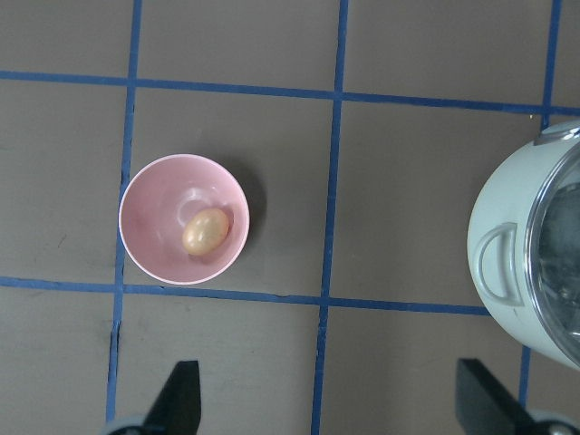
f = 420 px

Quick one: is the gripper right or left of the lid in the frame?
left
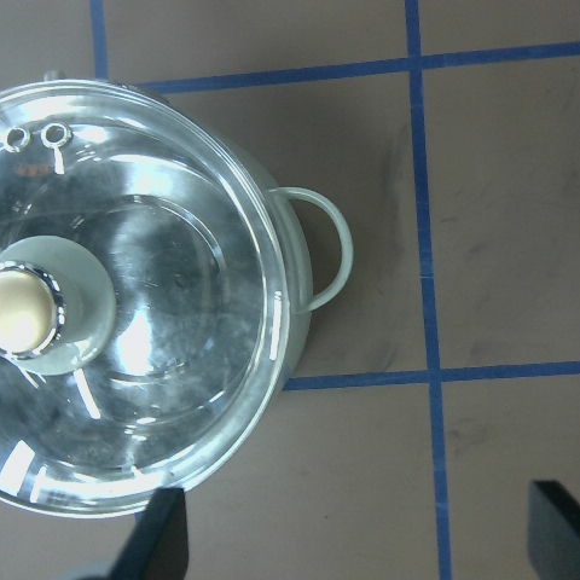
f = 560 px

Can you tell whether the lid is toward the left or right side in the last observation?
left
